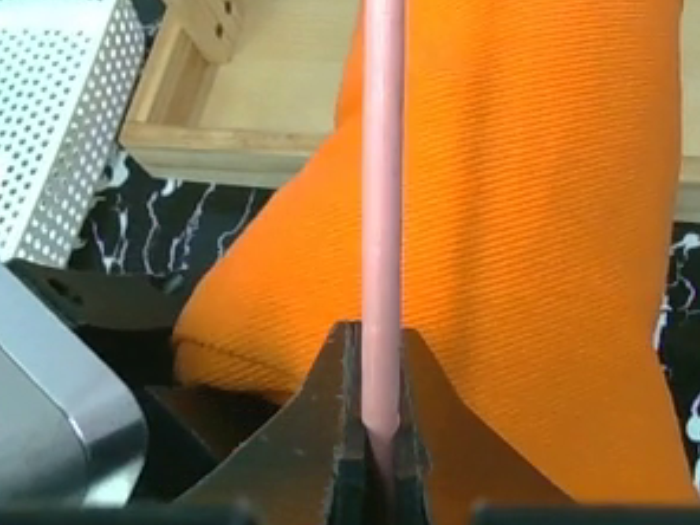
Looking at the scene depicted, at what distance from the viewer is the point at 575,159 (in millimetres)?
175

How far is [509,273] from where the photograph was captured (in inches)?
6.59

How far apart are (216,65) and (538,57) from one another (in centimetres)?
53.9

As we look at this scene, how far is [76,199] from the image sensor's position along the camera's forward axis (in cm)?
64.3

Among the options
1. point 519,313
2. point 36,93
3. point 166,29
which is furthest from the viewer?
point 36,93

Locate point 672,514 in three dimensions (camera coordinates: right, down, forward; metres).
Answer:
(0.012, 0.009, 0.034)

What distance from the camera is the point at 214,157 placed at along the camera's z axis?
618 millimetres

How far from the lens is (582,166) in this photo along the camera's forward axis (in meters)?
0.175

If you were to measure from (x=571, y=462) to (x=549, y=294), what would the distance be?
0.030 metres

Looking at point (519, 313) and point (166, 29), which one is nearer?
point (519, 313)

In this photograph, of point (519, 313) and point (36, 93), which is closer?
point (519, 313)

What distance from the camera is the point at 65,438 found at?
0.103 metres

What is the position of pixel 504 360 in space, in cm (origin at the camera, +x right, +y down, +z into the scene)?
(2.8, 1.7, 16.4)

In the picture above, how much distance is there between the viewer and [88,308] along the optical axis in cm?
17.5

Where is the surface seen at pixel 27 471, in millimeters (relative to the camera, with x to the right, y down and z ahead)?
(-34, 22, 99)

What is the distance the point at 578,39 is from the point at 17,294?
11.8 centimetres

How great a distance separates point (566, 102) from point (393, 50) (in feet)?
0.249

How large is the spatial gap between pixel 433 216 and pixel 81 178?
0.517 metres

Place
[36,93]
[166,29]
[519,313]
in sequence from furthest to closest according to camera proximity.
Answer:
[36,93] → [166,29] → [519,313]

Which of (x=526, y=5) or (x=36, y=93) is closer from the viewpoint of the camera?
(x=526, y=5)

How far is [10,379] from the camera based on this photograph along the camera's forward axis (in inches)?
4.12

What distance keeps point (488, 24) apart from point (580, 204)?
4.0 centimetres

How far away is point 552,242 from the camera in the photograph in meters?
0.170
